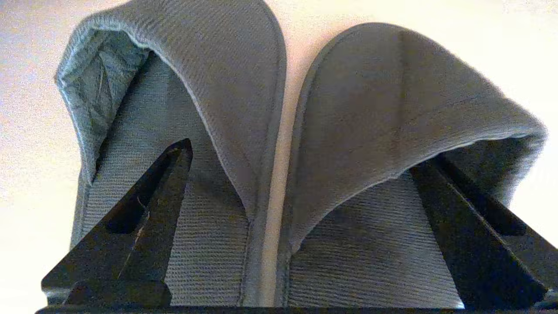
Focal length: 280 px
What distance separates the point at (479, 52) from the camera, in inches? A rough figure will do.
9 in
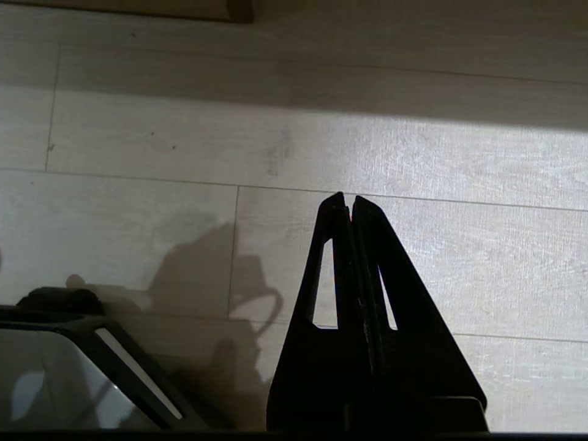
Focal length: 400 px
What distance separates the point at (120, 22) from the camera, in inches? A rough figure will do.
25 in
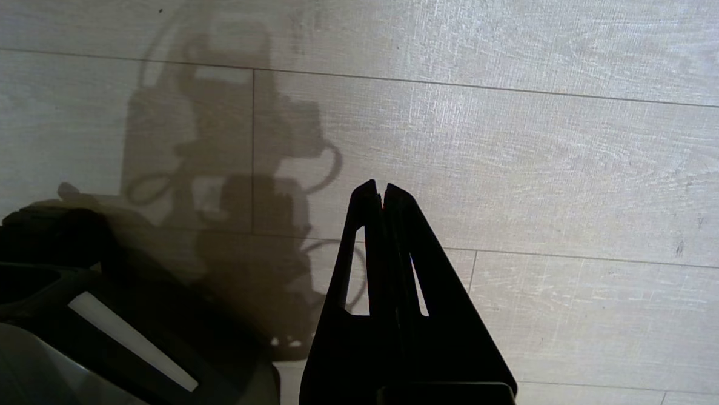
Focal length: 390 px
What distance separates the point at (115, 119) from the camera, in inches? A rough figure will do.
18 in
